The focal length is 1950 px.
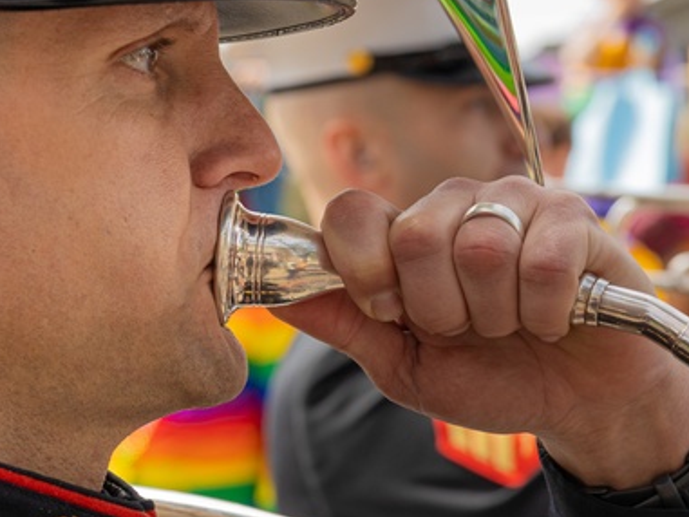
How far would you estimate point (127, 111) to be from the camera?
4.76 ft

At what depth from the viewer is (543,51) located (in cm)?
958

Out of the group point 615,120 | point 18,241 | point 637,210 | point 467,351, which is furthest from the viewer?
point 615,120

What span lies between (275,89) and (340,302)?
194 cm

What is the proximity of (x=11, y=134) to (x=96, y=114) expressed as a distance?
7 centimetres

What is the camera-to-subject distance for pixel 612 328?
160 cm

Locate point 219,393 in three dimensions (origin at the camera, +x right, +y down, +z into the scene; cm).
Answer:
(-10, 10, 150)

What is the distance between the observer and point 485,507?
283 cm

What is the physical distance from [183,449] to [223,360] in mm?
3518

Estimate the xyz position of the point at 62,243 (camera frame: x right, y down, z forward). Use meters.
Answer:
(-0.21, -0.01, 1.41)

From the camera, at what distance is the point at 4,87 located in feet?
4.63

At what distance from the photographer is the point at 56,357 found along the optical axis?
143 centimetres

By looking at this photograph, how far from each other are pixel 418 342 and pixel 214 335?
314 mm

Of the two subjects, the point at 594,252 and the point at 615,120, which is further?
the point at 615,120

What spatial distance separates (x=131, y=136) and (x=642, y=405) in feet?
1.72

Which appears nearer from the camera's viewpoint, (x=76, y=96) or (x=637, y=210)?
(x=76, y=96)

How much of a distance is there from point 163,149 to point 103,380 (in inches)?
7.1

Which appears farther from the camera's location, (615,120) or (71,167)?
(615,120)

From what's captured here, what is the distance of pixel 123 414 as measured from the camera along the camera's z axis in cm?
147

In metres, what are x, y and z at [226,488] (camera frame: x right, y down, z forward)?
(-0.31, 0.60, 5.06)

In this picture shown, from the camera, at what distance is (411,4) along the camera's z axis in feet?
11.2

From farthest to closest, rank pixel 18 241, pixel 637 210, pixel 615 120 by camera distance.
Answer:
pixel 615 120, pixel 637 210, pixel 18 241

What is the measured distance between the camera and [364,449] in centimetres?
308
